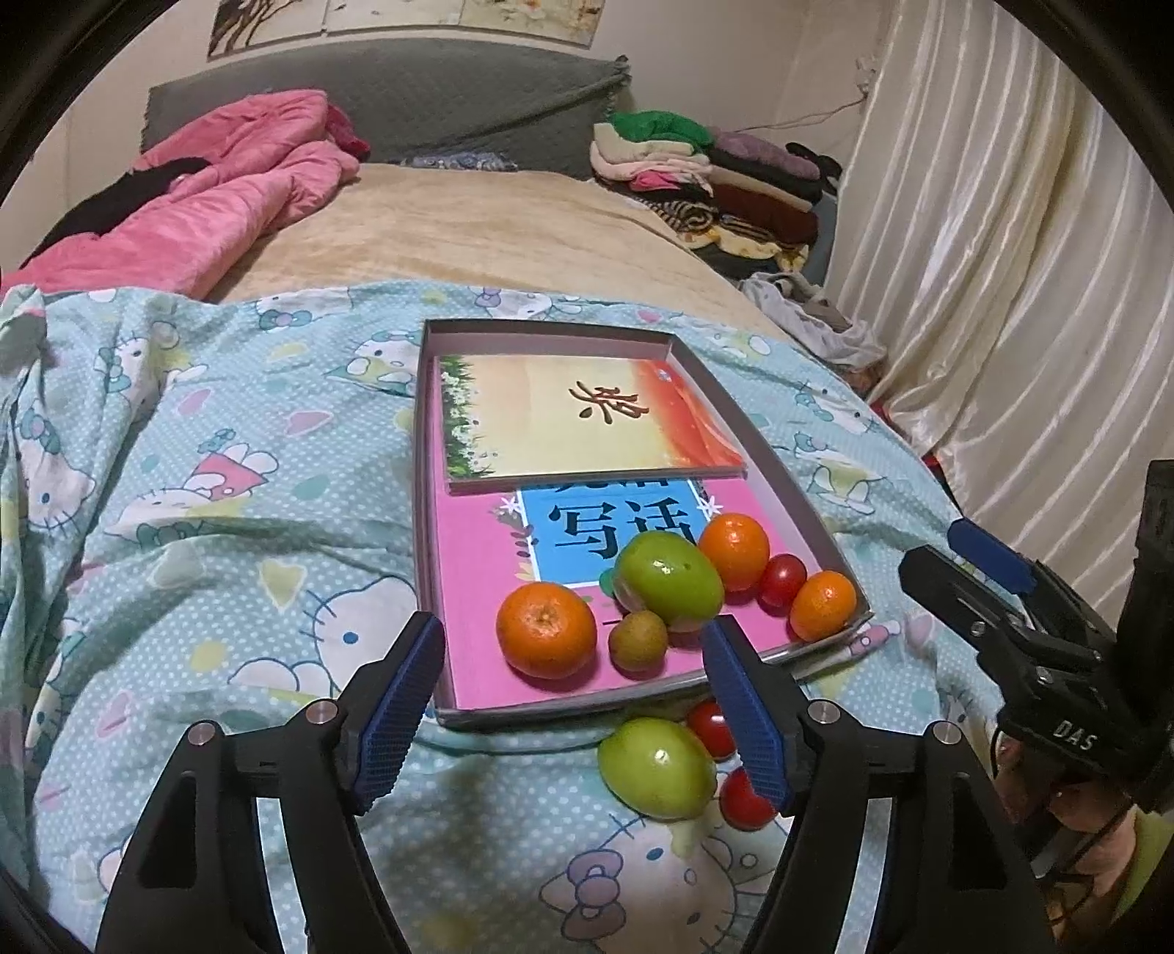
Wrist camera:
Query: Check whether the width of the small brown fruit seen at (638, 641) is under 2 inches. Reply YES or NO.
Result: YES.
Query: So which is further, the small brown fruit seen at (638, 641) or the shallow grey box seen at (799, 505)?
Result: The shallow grey box.
Query: Please give distance of the small brown fruit seen at (638, 641) from the cherry tomato seen at (781, 581). (Unit: inches)
Result: 3.7 inches.
Query: what is distance of the green fruit seen at (670, 583) to the camera
(Unit: inches)
Result: 7.5 inches.
